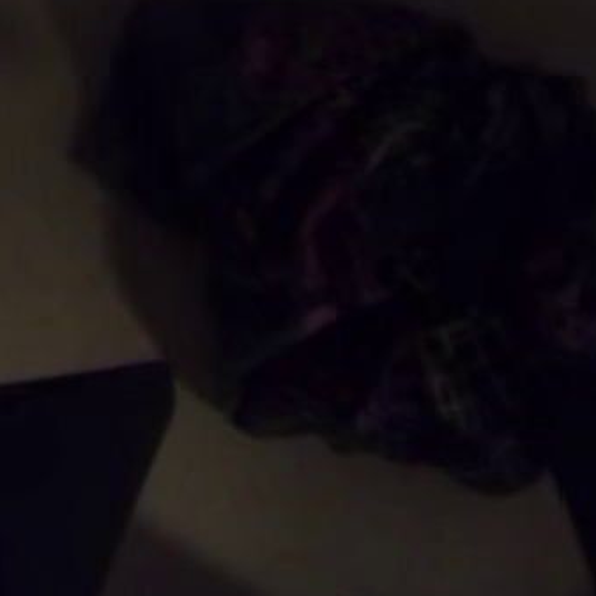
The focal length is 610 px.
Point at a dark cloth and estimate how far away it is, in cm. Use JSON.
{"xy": [377, 165], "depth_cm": 17.1}
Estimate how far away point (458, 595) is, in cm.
24.4
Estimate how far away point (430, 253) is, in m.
0.18
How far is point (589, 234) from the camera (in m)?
0.20
